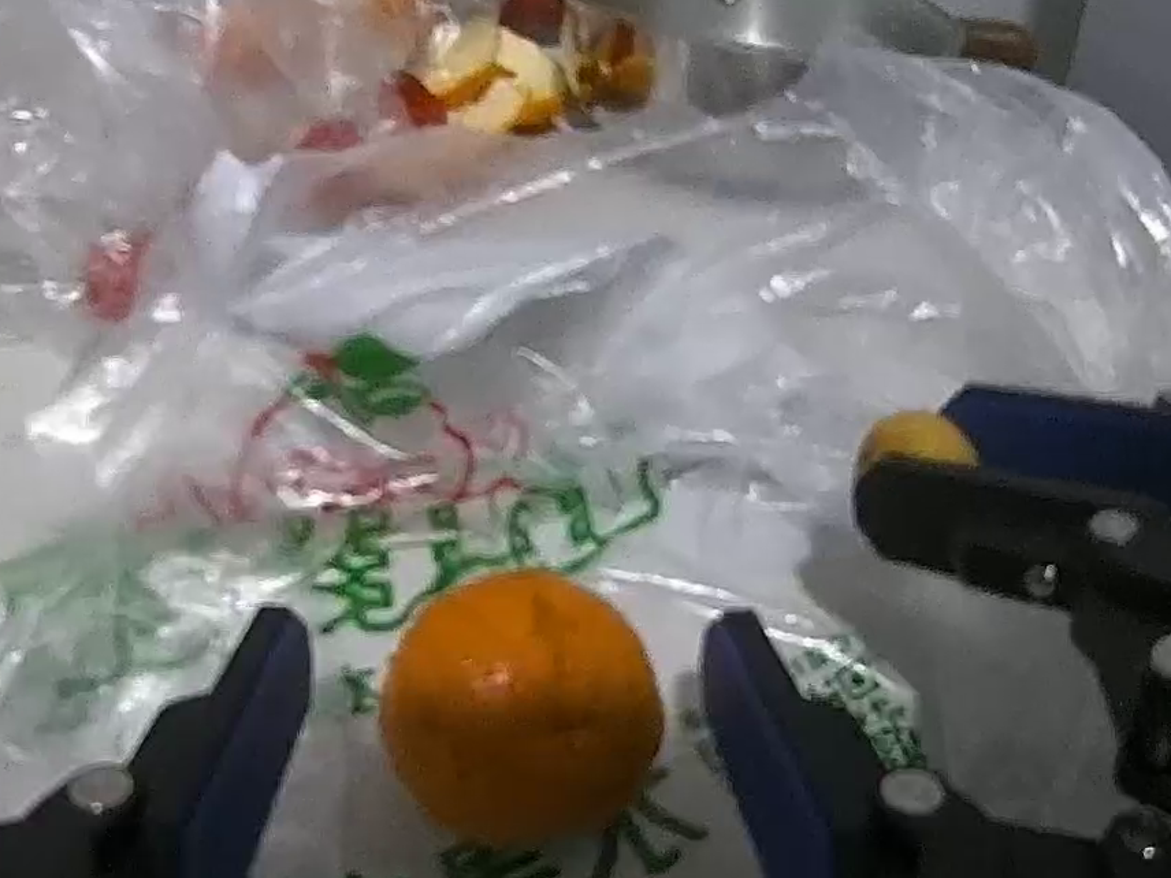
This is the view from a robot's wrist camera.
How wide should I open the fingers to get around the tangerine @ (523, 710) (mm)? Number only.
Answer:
43
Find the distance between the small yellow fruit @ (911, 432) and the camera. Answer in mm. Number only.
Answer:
134
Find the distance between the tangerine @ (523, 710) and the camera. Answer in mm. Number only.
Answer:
115
